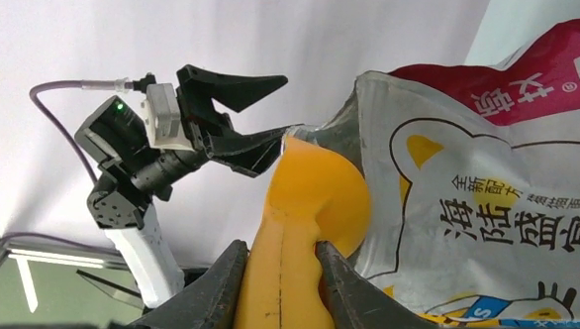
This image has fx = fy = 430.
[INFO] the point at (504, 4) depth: 0.65 m.
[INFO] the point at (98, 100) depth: 0.82 m.
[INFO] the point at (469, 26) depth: 0.76 m.
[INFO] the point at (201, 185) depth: 0.93 m.
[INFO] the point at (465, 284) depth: 0.24 m.
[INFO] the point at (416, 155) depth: 0.24 m.
